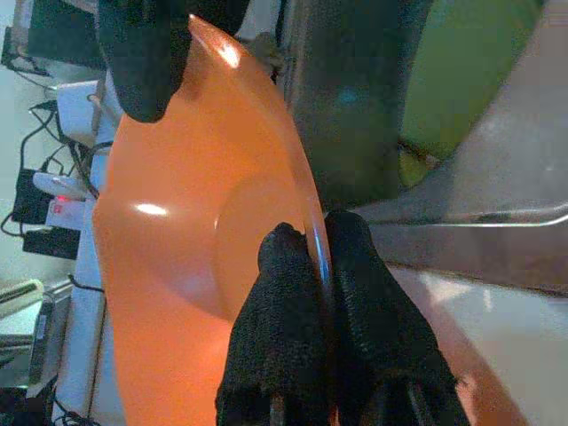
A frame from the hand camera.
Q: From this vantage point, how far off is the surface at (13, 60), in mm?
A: About 618 mm.
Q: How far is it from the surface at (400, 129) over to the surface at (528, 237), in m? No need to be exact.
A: I get 0.40 m.
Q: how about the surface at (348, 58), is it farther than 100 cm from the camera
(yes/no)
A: no
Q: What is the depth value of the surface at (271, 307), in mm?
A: The depth is 65 mm.
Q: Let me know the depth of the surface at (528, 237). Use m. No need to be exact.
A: Close to 0.11 m.
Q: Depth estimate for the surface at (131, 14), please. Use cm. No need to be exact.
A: Looks like 10 cm.
